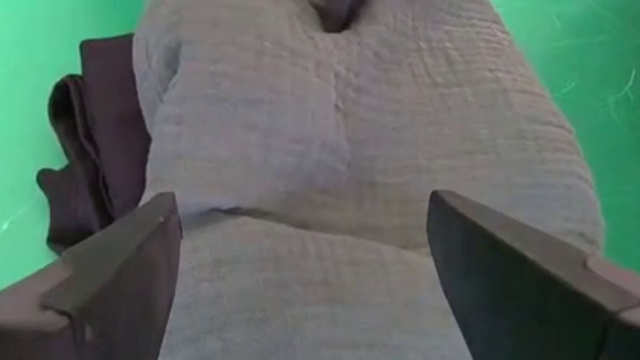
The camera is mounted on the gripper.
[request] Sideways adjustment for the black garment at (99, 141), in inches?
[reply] left 2.8 in
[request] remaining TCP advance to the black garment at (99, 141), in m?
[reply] 0.079 m
